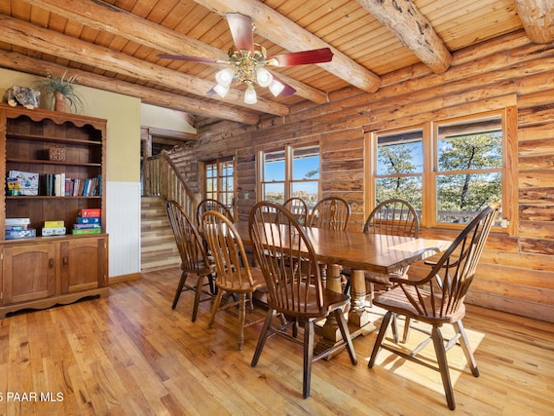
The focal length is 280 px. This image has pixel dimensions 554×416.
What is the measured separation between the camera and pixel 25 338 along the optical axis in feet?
7.85

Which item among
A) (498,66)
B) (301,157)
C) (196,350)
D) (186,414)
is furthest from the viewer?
(301,157)

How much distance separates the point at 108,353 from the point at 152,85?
3602 millimetres

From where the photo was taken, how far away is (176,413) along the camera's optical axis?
60.8 inches

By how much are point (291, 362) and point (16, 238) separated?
124 inches

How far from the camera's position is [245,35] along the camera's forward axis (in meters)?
1.90

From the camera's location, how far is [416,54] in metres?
2.76

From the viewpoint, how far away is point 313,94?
4134 millimetres

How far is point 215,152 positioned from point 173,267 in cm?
290

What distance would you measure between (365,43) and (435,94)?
1.05 meters

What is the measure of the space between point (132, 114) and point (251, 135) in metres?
2.20

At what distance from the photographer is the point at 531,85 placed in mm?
2675

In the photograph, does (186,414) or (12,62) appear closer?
(186,414)

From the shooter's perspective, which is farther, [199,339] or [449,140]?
[449,140]

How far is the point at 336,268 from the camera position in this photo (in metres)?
2.22

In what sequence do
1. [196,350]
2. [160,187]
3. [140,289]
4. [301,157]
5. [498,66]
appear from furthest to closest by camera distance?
[160,187] > [301,157] > [140,289] > [498,66] > [196,350]

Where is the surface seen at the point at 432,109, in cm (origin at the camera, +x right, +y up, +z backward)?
(182, 115, -329)

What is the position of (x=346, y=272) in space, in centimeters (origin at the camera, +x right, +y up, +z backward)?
(64, -60, -263)

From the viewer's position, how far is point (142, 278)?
4.17 metres

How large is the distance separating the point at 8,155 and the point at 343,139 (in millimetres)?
4209

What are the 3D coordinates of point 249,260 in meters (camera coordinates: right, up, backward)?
(-0.42, -0.80, -4.32)

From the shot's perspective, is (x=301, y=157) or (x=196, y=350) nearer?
(x=196, y=350)

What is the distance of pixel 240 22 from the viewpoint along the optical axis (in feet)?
5.94
